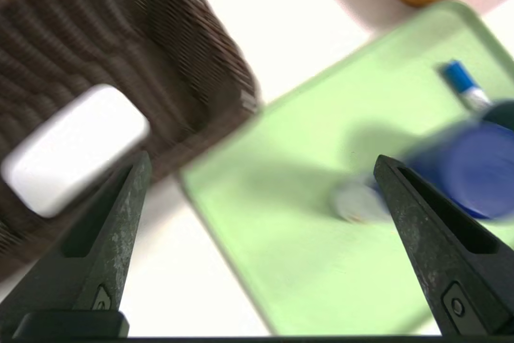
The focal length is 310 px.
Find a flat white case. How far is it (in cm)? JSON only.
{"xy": [76, 147], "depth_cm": 27.9}
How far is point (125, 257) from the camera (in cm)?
9.6
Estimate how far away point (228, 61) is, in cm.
23.9
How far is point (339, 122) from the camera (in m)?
0.337
